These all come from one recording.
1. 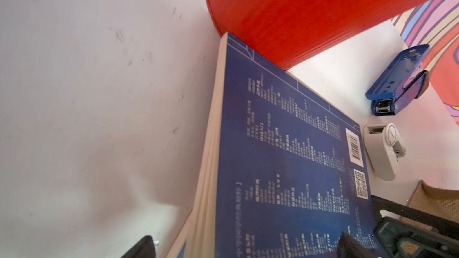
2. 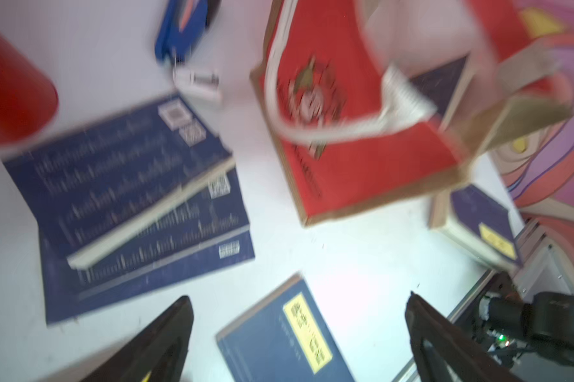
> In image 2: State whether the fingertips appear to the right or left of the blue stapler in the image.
Right
